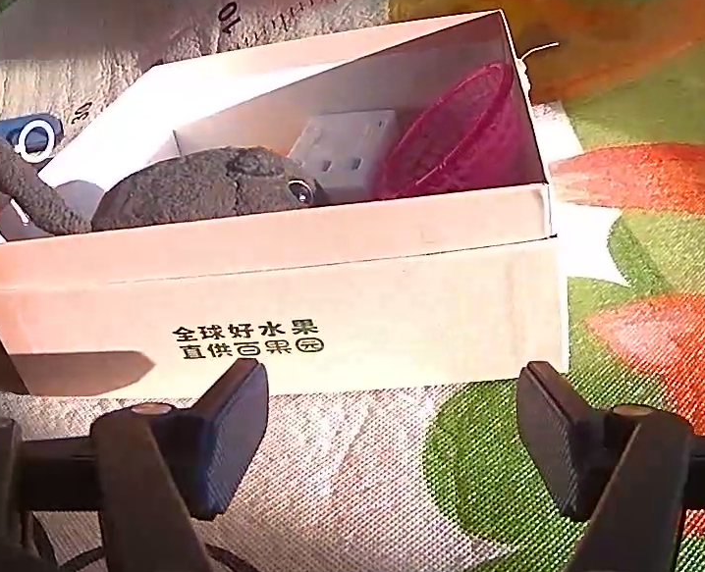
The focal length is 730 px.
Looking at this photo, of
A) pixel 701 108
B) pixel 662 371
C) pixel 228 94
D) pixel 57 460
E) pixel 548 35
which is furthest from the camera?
pixel 548 35

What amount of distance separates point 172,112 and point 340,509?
27.1 centimetres

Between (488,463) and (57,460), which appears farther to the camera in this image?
(488,463)

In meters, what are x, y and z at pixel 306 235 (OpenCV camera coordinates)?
(-0.013, -0.014, 0.210)

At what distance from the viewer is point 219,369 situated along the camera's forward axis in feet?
0.797

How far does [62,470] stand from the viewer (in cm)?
8.4

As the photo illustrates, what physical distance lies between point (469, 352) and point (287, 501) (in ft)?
0.237

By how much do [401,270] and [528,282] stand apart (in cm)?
3.7

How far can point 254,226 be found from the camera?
0.691 feet

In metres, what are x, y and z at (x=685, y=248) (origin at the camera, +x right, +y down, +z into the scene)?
(0.130, -0.012, 0.266)

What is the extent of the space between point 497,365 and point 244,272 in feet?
0.275

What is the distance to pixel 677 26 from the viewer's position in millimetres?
400

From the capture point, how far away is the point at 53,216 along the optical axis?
0.232 meters

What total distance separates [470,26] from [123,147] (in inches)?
7.39

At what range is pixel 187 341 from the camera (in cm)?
23.7

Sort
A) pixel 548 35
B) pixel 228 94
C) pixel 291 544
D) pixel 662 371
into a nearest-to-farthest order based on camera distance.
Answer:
pixel 291 544 → pixel 662 371 → pixel 228 94 → pixel 548 35

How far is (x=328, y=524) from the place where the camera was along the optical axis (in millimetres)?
201

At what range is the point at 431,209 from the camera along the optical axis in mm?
200

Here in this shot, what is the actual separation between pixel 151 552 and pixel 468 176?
0.239 meters

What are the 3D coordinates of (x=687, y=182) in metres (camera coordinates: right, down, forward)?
(0.150, -0.044, 0.303)

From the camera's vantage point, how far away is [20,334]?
24.9 cm

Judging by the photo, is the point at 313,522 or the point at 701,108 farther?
the point at 701,108

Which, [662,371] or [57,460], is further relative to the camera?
[662,371]
